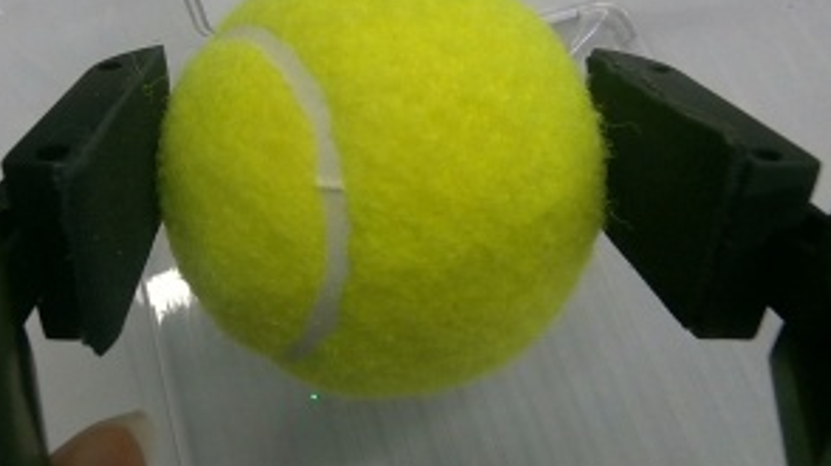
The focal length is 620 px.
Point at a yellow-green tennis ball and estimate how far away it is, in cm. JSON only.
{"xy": [382, 142], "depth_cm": 8.0}
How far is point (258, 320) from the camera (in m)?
0.089
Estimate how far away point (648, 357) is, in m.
0.147
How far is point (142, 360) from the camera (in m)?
0.150
